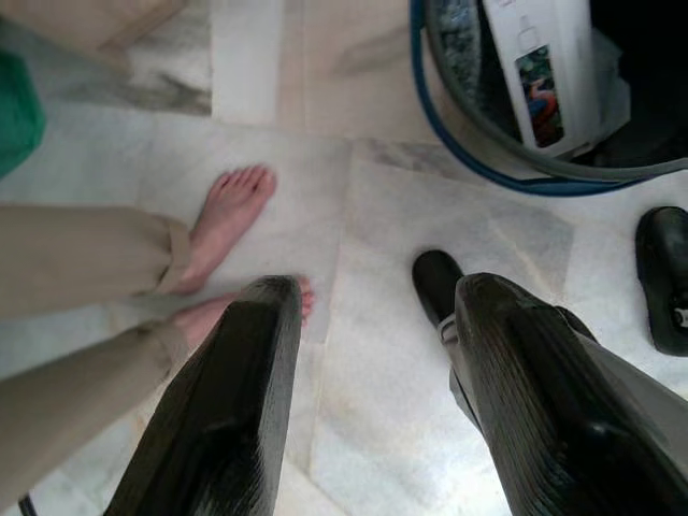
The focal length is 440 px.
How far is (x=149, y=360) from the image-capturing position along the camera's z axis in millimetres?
535

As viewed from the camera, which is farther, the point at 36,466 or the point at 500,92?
the point at 500,92

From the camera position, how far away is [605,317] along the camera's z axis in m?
0.597

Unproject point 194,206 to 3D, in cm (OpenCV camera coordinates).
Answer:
(-25.2, -8.9, 70.8)

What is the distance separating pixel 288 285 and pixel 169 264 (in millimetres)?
504

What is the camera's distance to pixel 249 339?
0.068 m

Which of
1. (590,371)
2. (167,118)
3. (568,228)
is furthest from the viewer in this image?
(167,118)

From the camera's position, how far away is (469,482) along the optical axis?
2.110ft

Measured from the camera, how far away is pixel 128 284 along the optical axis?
49.0cm

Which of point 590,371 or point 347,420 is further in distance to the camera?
point 347,420

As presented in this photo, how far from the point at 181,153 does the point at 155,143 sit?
54 millimetres

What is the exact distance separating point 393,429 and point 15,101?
87.7 cm

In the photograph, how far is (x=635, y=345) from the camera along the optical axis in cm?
59.3

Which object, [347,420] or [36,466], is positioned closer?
[36,466]

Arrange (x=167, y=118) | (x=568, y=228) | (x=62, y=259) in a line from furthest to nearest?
1. (x=167, y=118)
2. (x=568, y=228)
3. (x=62, y=259)

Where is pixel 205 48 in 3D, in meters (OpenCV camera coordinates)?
(-0.229, -0.340, 0.689)

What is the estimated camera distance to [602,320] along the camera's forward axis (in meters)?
0.598

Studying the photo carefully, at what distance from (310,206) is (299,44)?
0.249 meters

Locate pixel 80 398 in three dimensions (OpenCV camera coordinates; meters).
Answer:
(-0.276, 0.140, 0.444)

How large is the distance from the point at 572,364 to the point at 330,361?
0.629 metres

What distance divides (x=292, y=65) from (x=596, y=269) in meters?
0.530

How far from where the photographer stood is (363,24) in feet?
2.111

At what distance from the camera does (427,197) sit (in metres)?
0.633
